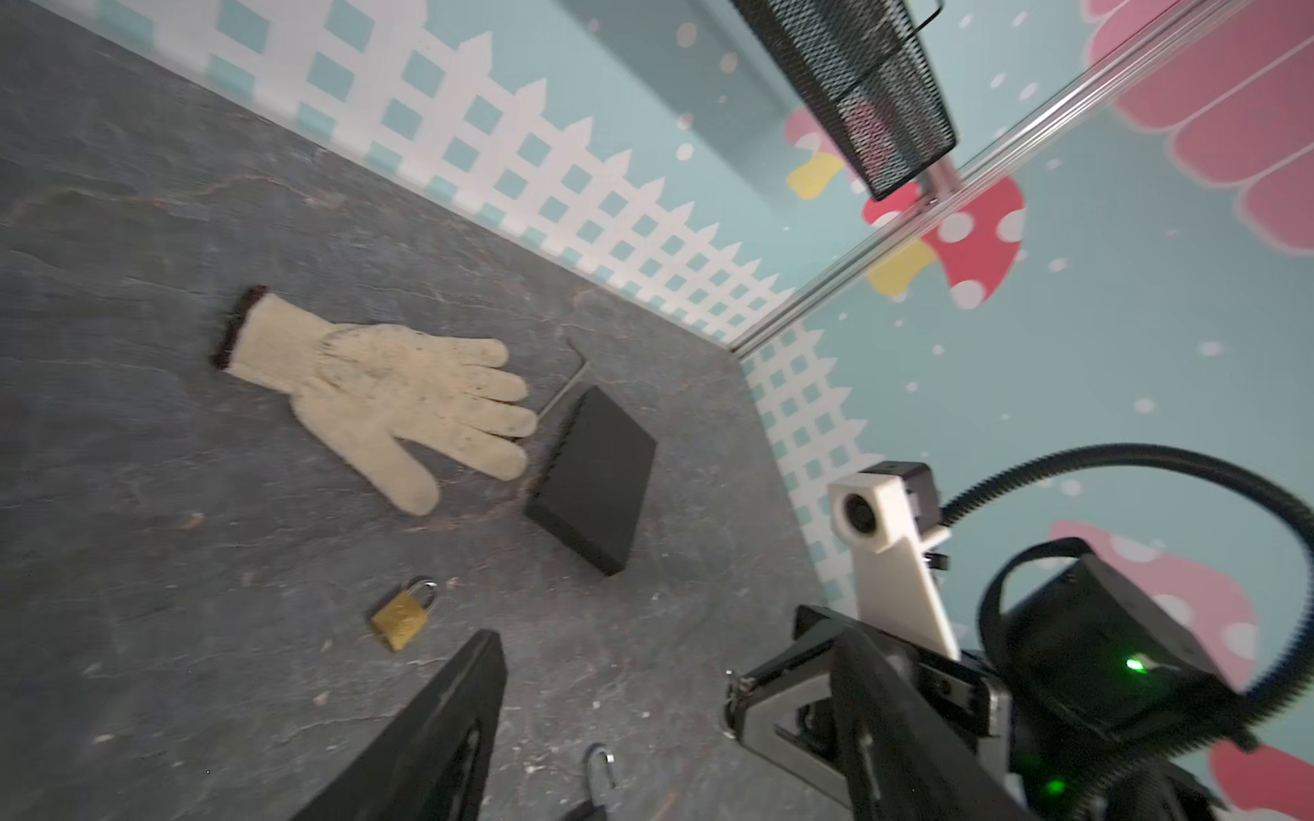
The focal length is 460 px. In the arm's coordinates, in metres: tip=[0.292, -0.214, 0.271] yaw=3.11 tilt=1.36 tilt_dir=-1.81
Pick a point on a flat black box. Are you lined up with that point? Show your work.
Flat black box: pixel (594, 490)
Going straight down, the gripper lands at: (282, 807)
Error right in the image ≈ 0.133 m
Error up in the image ≈ 0.221 m
Image right, in the arm's axes = (cos(yaw), sin(yaw)) = (cos(3.11), sin(3.11)) = (-1.000, 0.032)
Image up, in the arm's axes = (-sin(yaw), cos(yaw)) = (-0.032, -1.000)
Move = error right × image right + error up × image up = 0.133 × (-1.000, 0.032) + 0.221 × (-0.032, -1.000) = (-0.140, -0.217) m
New position = tip + move = (0.292, -0.214) + (-0.140, -0.217) = (0.152, -0.431) m
Distance to move = √((-0.140)² + (-0.217)²) = 0.258 m
Lined up (within 0.02 m)? 0.258 ≥ 0.02, so no
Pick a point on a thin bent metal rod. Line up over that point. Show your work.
Thin bent metal rod: pixel (569, 385)
Going straight down, the gripper lands at: (282, 807)
Error right in the image ≈ 0.095 m
Error up in the image ≈ 0.341 m
Image right, in the arm's axes = (cos(yaw), sin(yaw)) = (cos(3.11), sin(3.11)) = (-1.000, 0.032)
Image up, in the arm's axes = (-sin(yaw), cos(yaw)) = (-0.032, -1.000)
Move = error right × image right + error up × image up = 0.095 × (-1.000, 0.032) + 0.341 × (-0.032, -1.000) = (-0.106, -0.338) m
New position = tip + move = (0.292, -0.214) + (-0.106, -0.338) = (0.186, -0.552) m
Distance to move = √((-0.106)² + (-0.338)²) = 0.354 m
Lined up already (within 0.02 m)? 0.354 ≥ 0.02, so no
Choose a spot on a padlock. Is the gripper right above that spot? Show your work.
Padlock: pixel (402, 614)
Going straight down, the gripper lands at: (282, 807)
Error right in the image ≈ 0.016 m
Error up in the image ≈ 0.087 m
Image right, in the arm's axes = (cos(yaw), sin(yaw)) = (cos(3.11), sin(3.11)) = (-1.000, 0.032)
Image up, in the arm's axes = (-sin(yaw), cos(yaw)) = (-0.032, -1.000)
Move = error right × image right + error up × image up = 0.016 × (-1.000, 0.032) + 0.087 × (-0.032, -1.000) = (-0.019, -0.086) m
New position = tip + move = (0.292, -0.214) + (-0.019, -0.086) = (0.273, -0.300) m
Distance to move = √((-0.019)² + (-0.086)²) = 0.088 m
Lined up (within 0.02 m)? 0.088 ≥ 0.02, so no
